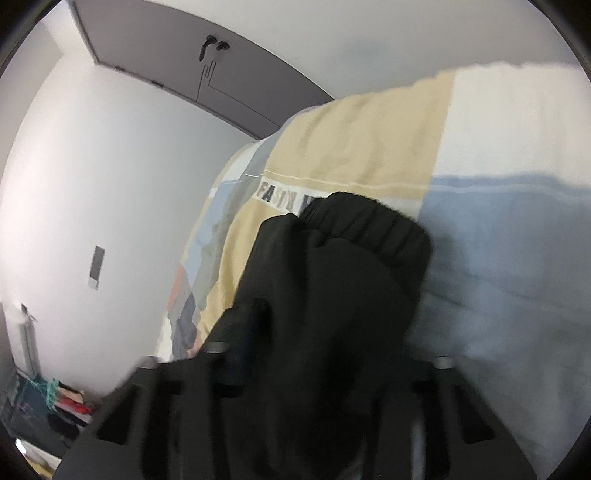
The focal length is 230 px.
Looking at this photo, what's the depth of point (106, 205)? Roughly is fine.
106 centimeters

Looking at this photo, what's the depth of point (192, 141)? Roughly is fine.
124 centimeters

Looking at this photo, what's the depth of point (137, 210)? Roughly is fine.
118 centimeters

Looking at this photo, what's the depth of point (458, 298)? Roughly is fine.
11 centimeters

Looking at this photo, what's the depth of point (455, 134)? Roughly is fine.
14 centimeters

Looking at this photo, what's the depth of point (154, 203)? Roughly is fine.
123 centimeters

